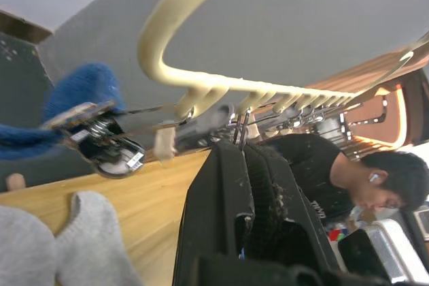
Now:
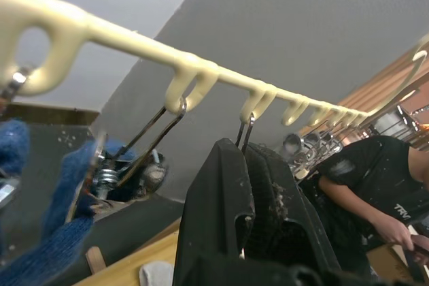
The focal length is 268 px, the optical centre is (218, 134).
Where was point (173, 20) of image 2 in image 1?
out of view
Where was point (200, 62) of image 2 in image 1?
moved
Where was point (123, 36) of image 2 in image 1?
moved
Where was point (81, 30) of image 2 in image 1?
moved
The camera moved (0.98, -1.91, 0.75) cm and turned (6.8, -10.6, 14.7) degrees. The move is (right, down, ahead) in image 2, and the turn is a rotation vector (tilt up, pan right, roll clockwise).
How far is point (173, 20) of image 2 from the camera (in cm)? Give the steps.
Match in image 1: out of view, so can't triangulate
Estimated depth ≈ 100.6 cm
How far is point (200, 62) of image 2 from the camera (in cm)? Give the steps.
Match in image 1: it moved, so can't triangulate
Estimated depth ≈ 10.0 cm
